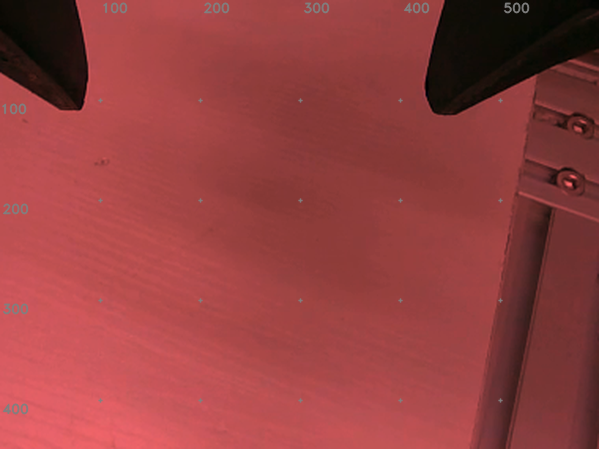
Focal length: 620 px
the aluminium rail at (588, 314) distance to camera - 9.9 inches
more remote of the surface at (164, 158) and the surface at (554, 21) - The surface at (164, 158)
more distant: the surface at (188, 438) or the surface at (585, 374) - The surface at (585, 374)
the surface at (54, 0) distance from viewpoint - 4.5 inches
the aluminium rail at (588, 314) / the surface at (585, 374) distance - 0.9 inches
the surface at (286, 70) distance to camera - 10.2 inches
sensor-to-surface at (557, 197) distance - 10.6 inches
